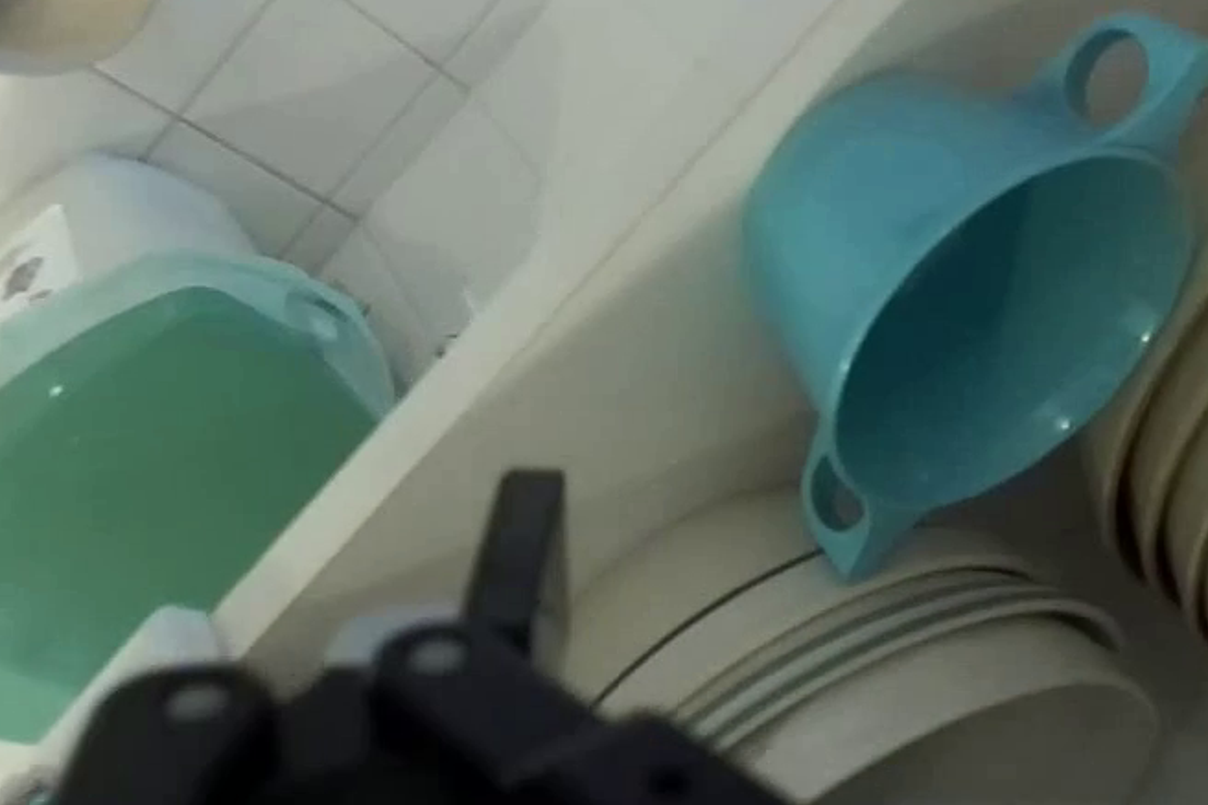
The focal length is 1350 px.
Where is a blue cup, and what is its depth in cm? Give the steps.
Location: (976, 363)
Opposite edges: (784, 348), (1191, 245)
Span in pixels = sqrt((1191 - 784)**2 + (348 - 245)**2) = 420 px
Real span ~ 9.4 cm
Depth = focal length * real span / span in pixels = 1350 * 9.4 / 420 = 30.2 cm
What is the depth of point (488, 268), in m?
0.803
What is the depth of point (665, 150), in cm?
30.8
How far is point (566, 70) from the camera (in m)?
0.825
